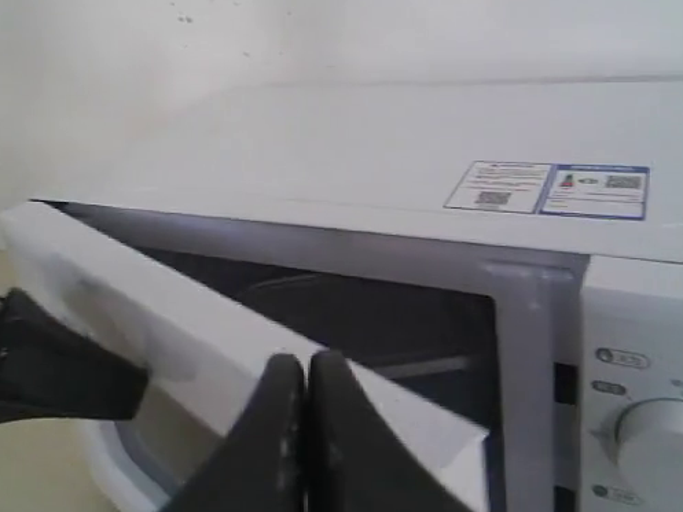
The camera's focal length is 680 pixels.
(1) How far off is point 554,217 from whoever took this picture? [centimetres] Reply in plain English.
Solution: 32.6 centimetres or so.
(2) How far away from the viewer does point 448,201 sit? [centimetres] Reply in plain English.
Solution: I'd say 35.9 centimetres.
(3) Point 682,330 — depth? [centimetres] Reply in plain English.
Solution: Close to 26.4 centimetres.
